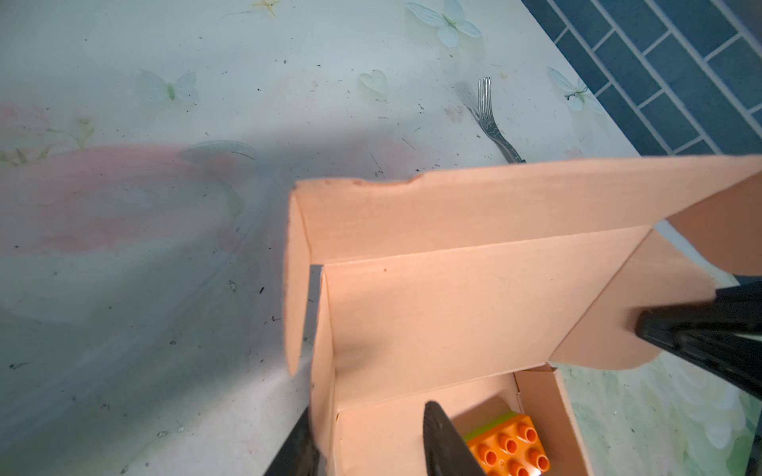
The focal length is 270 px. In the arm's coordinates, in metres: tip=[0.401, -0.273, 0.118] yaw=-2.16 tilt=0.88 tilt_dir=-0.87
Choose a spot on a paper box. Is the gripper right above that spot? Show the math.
Paper box: pixel (432, 321)
Spot straight below the gripper: (319, 394)
Error right in the picture ≈ 0.038 m
Error up in the picture ≈ 0.034 m
Picture right, in the arm's axes = (cos(yaw), sin(yaw)) = (cos(-2.16), sin(-2.16)) = (-0.556, -0.831)
Picture up, in the arm's axes = (-sin(yaw), cos(yaw)) = (0.831, -0.556)
Move = error right × picture right + error up × picture up = 0.038 × (-0.556, -0.831) + 0.034 × (0.831, -0.556) = (0.007, -0.050) m
New position = tip + move = (0.401, -0.273) + (0.007, -0.050) = (0.408, -0.323) m
Distance to move = √(0.007² + (-0.050)²) = 0.050 m
Lined up (within 0.02 m)? 0.050 ≥ 0.02, so no
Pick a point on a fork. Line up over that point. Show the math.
Fork: pixel (491, 120)
Spot straight below the gripper: (319, 394)
Error right in the picture ≈ 0.199 m
Error up in the picture ≈ 0.291 m
Picture right, in the arm's axes = (cos(yaw), sin(yaw)) = (cos(-2.16), sin(-2.16)) = (-0.556, -0.831)
Picture up, in the arm's axes = (-sin(yaw), cos(yaw)) = (0.831, -0.556)
Move = error right × picture right + error up × picture up = 0.199 × (-0.556, -0.831) + 0.291 × (0.831, -0.556) = (0.131, -0.327) m
New position = tip + move = (0.401, -0.273) + (0.131, -0.327) = (0.532, -0.600) m
Distance to move = √(0.131² + (-0.327)²) = 0.352 m
Already lined up (within 0.02 m)? 0.352 ≥ 0.02, so no
